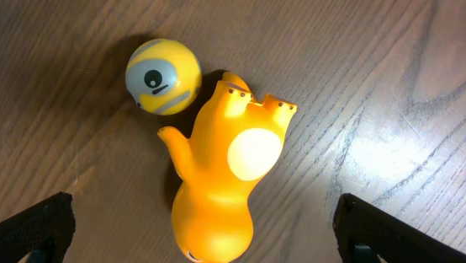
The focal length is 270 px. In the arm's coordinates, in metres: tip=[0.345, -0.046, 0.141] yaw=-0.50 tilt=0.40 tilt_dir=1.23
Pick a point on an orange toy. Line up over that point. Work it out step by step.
Orange toy: at (228, 154)
Where the gripper would land: (207, 154)
Error right in the picture: about 0.014 m
Error up in the picture: about 0.001 m
Picture right, in the arm's axes = (cos(yaw), sin(yaw)) = (cos(-0.50), sin(-0.50)) = (0.878, -0.479)
Picture up, in the arm's axes = (-sin(yaw), cos(yaw)) = (0.479, 0.878)
Move = error right * picture right + error up * picture up = 0.014 * (0.878, -0.479) + 0.001 * (0.479, 0.878) = (0.013, -0.006) m
Target = tip + move = (0.345, -0.046) + (0.013, -0.006) = (0.358, -0.052) m
Length of the move = sqrt(0.013^2 + (-0.006)^2) = 0.014 m
Lined up before the move (within 0.02 m)? 0.014 < 0.02, so yes
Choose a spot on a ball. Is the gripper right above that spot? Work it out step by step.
Ball: at (162, 76)
Where the gripper would land: (207, 154)
Error right in the picture: about -0.032 m
Error up in the picture: about 0.052 m
Picture right, in the arm's axes = (cos(yaw), sin(yaw)) = (cos(-0.50), sin(-0.50)) = (0.878, -0.479)
Picture up, in the arm's axes = (-sin(yaw), cos(yaw)) = (0.479, 0.878)
Move = error right * picture right + error up * picture up = -0.032 * (0.878, -0.479) + 0.052 * (0.479, 0.878) = (-0.003, 0.061) m
Target = tip + move = (0.345, -0.046) + (-0.003, 0.061) = (0.342, 0.015) m
Length of the move = sqrt((-0.003)^2 + 0.061^2) = 0.061 m
Lined up (within 0.02 m)? 0.061 >= 0.02, so no
